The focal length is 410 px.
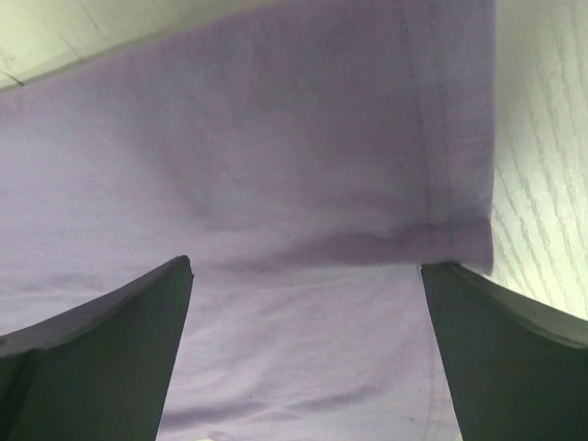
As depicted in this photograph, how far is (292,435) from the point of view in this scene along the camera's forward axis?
0.329 metres

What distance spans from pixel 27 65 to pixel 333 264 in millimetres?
129

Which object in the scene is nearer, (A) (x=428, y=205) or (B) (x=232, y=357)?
(A) (x=428, y=205)

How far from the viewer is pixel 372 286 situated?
0.170 m

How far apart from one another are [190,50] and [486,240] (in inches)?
4.47

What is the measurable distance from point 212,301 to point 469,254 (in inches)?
5.04

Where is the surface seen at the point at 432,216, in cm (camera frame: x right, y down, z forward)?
(4.7, -0.1, 13.4)

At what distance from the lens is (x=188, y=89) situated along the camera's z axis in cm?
12.5

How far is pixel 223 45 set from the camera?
0.112 metres

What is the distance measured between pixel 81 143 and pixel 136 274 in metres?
0.080

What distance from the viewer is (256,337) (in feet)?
0.741

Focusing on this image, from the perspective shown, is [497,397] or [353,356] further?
[353,356]

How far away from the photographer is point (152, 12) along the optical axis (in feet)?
0.363

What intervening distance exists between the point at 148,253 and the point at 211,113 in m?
0.092

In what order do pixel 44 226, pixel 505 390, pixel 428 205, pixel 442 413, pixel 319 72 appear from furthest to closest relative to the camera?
1. pixel 442 413
2. pixel 44 226
3. pixel 428 205
4. pixel 319 72
5. pixel 505 390

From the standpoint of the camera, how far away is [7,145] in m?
0.165

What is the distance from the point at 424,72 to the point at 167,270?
9.5 cm

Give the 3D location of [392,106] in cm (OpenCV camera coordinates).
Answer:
(2.8, -3.2, 11.2)

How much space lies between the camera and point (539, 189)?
0.119m

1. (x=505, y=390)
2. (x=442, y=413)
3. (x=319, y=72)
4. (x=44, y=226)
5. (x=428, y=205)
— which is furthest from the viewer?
(x=442, y=413)

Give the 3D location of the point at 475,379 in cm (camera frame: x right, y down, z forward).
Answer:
(4.7, 4.1, 10.2)

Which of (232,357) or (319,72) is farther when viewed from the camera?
(232,357)

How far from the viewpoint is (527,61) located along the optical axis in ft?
0.314
